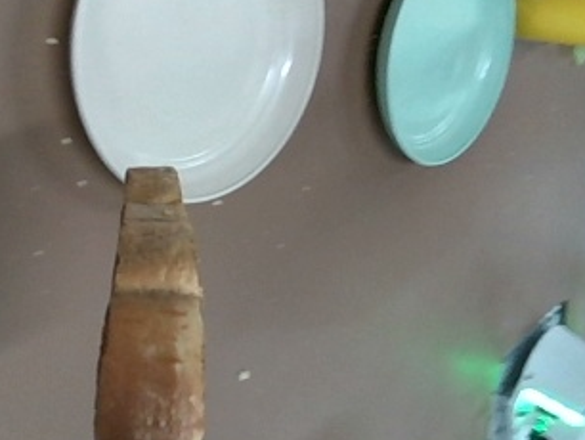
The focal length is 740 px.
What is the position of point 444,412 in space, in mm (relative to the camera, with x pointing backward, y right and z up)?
(-920, 176, -225)

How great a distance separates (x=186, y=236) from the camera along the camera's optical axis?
0.510 feet

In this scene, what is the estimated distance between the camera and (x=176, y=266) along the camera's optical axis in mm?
142

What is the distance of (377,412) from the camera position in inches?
31.18

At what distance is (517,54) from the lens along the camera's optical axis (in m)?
0.800

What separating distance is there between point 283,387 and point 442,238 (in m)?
0.249

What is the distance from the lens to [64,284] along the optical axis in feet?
1.432

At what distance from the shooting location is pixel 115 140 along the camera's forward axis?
418mm

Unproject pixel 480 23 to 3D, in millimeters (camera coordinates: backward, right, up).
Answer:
(-703, 173, 183)

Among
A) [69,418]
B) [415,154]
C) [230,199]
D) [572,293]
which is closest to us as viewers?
[69,418]

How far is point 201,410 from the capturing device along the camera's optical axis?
0.414 feet

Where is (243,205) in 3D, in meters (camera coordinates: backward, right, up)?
(-0.540, -0.037, 0.011)

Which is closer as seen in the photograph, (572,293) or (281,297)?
(281,297)

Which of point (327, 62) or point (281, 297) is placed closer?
point (327, 62)

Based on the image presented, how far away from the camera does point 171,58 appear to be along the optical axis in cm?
43.8

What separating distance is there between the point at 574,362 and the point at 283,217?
635mm

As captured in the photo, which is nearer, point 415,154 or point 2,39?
point 2,39

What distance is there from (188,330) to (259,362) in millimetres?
492

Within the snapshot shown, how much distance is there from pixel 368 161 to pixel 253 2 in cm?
21.2

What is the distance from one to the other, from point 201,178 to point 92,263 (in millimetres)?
88

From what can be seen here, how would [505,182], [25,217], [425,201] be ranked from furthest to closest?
[505,182]
[425,201]
[25,217]

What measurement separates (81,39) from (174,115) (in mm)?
91

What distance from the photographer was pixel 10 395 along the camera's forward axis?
43.1 cm
